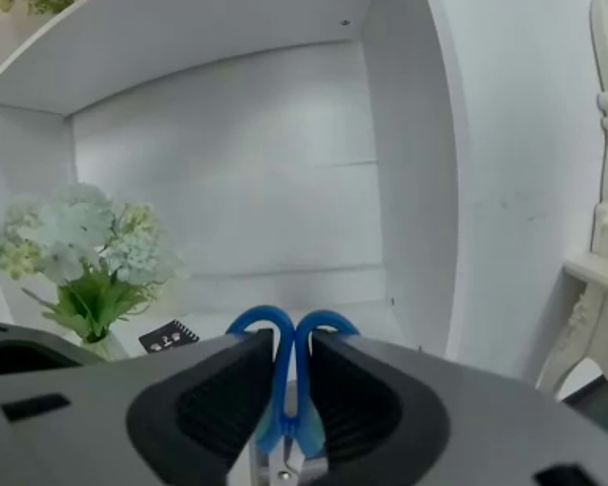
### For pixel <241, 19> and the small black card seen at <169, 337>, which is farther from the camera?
The small black card seen at <169, 337> is farther.

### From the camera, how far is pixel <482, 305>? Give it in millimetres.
Close to 469 millimetres.

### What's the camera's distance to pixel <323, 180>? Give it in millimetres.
I'd estimate 416 millimetres.

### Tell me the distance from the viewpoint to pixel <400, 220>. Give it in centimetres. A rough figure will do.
The depth is 33 centimetres.

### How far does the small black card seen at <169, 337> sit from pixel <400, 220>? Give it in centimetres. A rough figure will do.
Approximately 42 centimetres.

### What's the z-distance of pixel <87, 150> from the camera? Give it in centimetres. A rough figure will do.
I'd say 41 centimetres.

